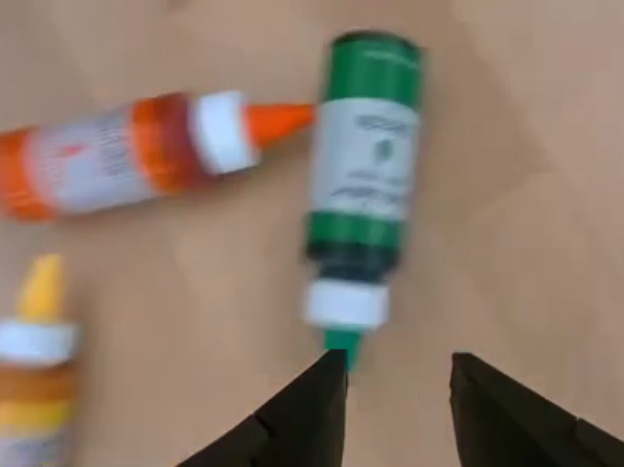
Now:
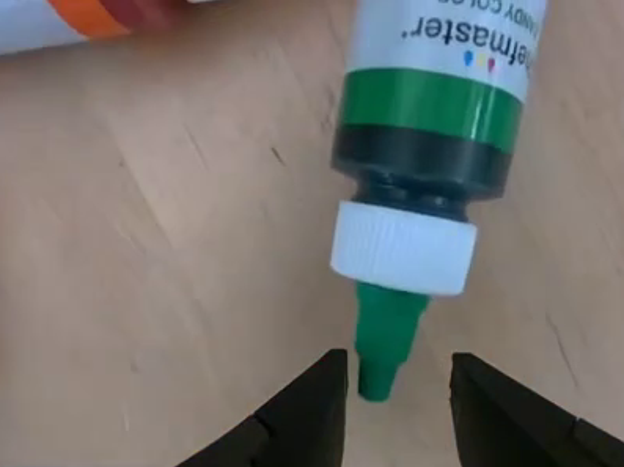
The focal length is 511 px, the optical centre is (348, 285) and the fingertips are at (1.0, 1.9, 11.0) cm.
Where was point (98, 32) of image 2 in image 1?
[170, 189]
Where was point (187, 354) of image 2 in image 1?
[223, 378]
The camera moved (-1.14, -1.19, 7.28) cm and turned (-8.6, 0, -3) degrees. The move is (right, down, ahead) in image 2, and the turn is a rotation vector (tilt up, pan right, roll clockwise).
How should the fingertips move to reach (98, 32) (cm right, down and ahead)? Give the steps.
Match in image 1: (170, 189)
Lens distortion: small
Without the rotation = (170, 189) rotated by (8.6, 0, 3) degrees = (170, 97)
Shift in x = 170 - 98 = 72 px
Pixels from centre = 170 - 348 = -178 px
Depth = (focal length * move right - pixels from centre * move ahead) / shift = (511 * (-1.14) - (-178) * 7.28) / 72 = (-582.54 - (-1295.84)) / 72 = 713.3 / 72 = 9.9 cm
Right of the camera = (x - centre x) * depth / focal length = (98 - 348) * 9.9 / 511 = -4.8 cm
Down from the camera = (y - centre y) * depth / focal length = (32 - 285) * 9.9 / 511 = -4.9 cm
From the fingertips = (right, down, depth) - fingertips = (-4.8, -4.9, 9.9) - (1.0, 1.9, 11.0) = (-5.8, -6.8, -1.1) cm
Between the fingers? no
